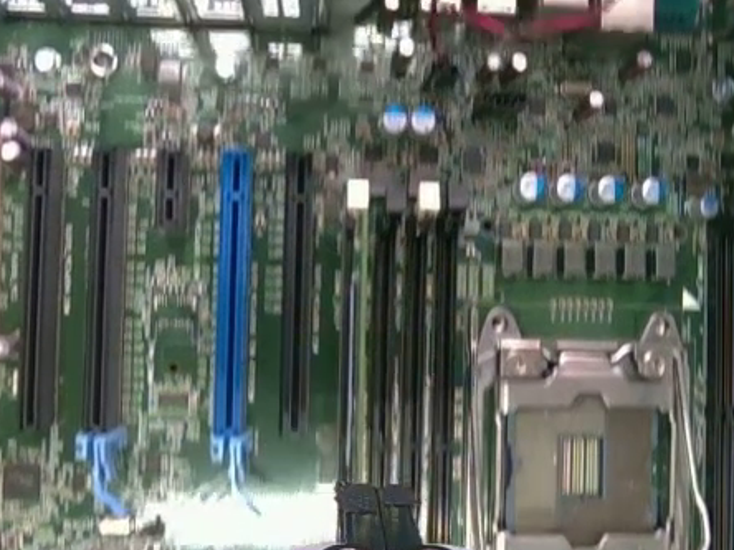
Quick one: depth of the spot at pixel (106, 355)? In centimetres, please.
~20.6 centimetres.
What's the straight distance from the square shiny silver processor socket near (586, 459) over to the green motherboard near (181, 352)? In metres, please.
~0.139 metres.
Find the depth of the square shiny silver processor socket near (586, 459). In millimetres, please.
~220 millimetres.
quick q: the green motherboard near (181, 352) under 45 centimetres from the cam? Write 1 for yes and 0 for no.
1
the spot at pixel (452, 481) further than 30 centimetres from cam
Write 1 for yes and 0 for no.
0
